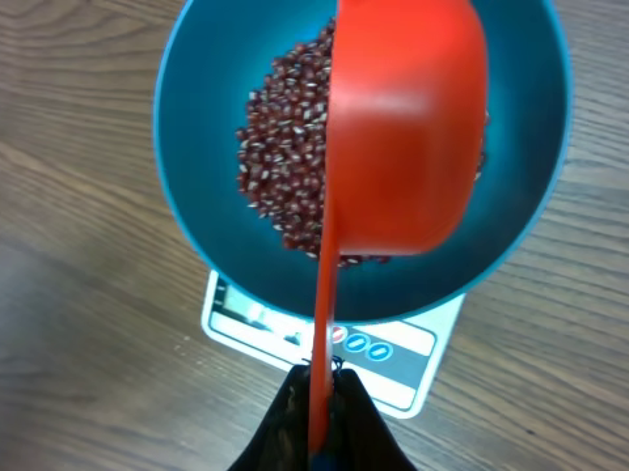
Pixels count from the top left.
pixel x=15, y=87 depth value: 34.3cm
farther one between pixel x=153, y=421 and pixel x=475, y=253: pixel x=153, y=421
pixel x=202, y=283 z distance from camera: 30.4cm
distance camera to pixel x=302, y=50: 22.2cm
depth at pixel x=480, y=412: 25.4cm
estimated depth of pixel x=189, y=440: 31.6cm
